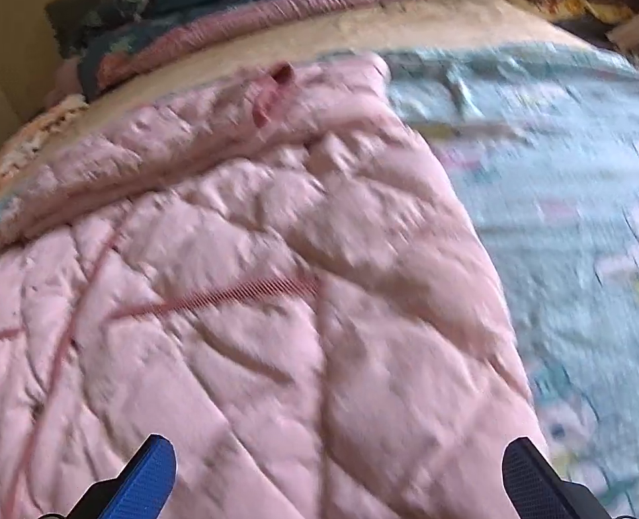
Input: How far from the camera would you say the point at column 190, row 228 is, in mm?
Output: Estimated at 288 mm.
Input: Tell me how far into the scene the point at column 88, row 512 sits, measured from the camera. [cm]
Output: 6.5 cm, roughly.
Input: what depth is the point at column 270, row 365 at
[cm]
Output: Somewhere near 18.2 cm.
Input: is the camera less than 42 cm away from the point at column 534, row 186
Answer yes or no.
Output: yes
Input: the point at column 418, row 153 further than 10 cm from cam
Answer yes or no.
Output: yes
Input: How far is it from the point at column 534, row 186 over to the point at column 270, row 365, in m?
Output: Around 0.224 m.
